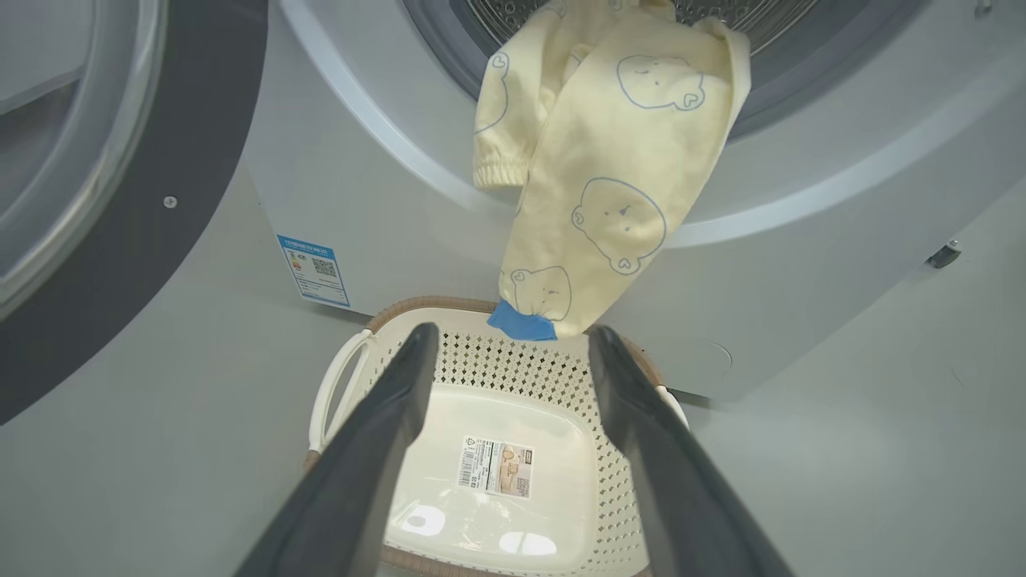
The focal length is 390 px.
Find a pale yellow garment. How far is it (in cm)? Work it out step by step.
Pixel: (603, 127)
Opposite edges: (481, 89), (690, 208)
Apparent size = √((690 - 481)² + (208 - 89)²) = 241 px
Physical size ≈ 16.3 cm
Distance from the camera = focal length × physical size / apparent size = 390 × 16.3 / 241 = 26.4 cm
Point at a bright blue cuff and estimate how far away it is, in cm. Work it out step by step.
Pixel: (525, 327)
Opposite edges: (493, 312), (554, 339)
Apparent size = √((554 - 493)² + (339 - 312)²) = 67 px
Physical size ≈ 6.4 cm
Distance from the camera = focal length × physical size / apparent size = 390 × 6.4 / 67 = 37.3 cm
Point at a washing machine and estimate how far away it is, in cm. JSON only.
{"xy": [874, 153], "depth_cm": 25.9}
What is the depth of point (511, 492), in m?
0.41
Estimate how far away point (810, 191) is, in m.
0.29
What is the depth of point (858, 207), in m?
0.28
